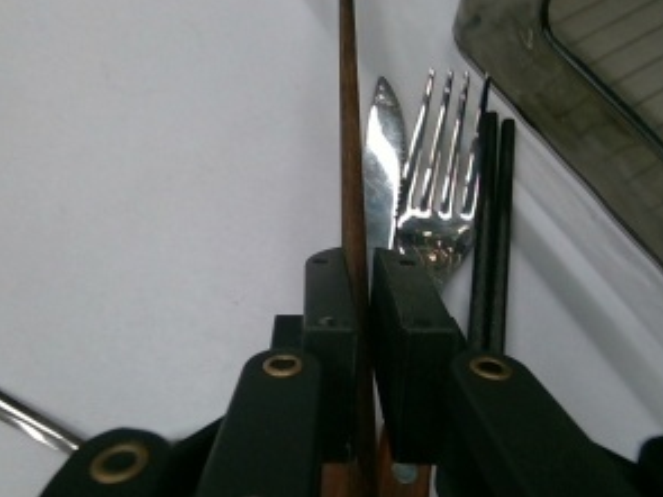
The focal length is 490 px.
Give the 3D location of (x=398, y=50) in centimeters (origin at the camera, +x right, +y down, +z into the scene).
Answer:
(2.4, -7.2, 17.9)

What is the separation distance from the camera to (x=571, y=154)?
5.96 inches

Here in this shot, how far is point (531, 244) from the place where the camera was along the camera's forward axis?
0.149 metres

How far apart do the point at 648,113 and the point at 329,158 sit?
0.341ft

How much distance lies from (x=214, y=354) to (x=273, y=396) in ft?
0.264

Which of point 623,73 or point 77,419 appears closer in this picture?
point 77,419

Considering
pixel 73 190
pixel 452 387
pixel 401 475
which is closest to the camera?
pixel 452 387

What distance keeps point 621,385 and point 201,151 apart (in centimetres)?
14.4

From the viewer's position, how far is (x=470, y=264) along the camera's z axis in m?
0.147

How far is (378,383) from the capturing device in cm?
8.7

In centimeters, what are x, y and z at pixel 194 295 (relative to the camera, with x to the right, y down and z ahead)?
(-4.1, 1.4, 14.5)

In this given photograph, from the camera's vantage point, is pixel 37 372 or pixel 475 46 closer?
pixel 37 372

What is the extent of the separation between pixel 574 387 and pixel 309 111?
0.387 feet

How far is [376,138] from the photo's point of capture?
163 mm

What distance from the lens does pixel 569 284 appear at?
0.472ft

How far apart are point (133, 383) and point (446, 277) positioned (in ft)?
0.310

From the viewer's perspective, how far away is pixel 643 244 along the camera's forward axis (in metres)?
0.145

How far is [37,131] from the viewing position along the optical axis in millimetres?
172

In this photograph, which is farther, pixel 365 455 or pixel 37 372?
pixel 37 372

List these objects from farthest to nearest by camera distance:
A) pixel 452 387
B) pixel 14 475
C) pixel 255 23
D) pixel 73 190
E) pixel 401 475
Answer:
pixel 255 23, pixel 73 190, pixel 14 475, pixel 401 475, pixel 452 387

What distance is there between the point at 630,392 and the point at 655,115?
0.293 feet

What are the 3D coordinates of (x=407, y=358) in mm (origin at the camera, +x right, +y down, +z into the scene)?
(11, 17, 74)

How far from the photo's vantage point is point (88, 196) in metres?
0.160
